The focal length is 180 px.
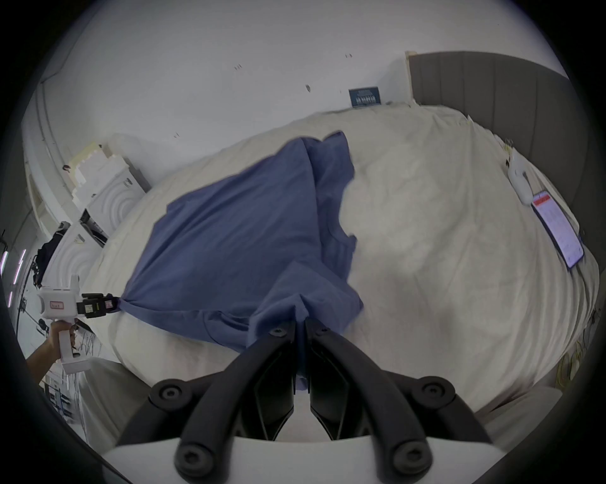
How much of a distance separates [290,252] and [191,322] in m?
0.163

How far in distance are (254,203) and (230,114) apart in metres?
0.992

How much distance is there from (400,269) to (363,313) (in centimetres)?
6.4

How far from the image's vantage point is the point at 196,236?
0.327 m

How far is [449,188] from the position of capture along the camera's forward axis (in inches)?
8.64

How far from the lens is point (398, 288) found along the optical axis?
16.6 centimetres

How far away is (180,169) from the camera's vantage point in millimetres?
1166

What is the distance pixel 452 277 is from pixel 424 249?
0.048 metres

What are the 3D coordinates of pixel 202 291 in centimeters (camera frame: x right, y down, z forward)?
(-15.2, 7.4, 23.6)

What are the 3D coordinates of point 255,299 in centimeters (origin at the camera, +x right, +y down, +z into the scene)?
(-5.6, 6.7, 20.0)

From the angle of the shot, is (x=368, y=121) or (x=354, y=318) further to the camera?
(x=368, y=121)

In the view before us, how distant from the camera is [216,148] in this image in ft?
3.472

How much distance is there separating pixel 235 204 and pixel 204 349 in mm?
275

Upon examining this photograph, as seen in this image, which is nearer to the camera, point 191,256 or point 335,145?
point 191,256

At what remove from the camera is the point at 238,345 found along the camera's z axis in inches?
6.41

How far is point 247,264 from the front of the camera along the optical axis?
241mm

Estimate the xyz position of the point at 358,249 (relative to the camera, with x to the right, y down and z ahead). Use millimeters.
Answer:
(67, 8, 212)

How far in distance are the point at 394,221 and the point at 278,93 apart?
1054 mm

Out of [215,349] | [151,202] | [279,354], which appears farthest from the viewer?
[151,202]

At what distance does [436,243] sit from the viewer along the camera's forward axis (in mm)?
180

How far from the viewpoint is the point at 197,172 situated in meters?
0.727

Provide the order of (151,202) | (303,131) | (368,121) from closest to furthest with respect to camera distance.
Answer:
(368,121) < (303,131) < (151,202)

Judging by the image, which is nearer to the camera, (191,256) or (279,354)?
(279,354)
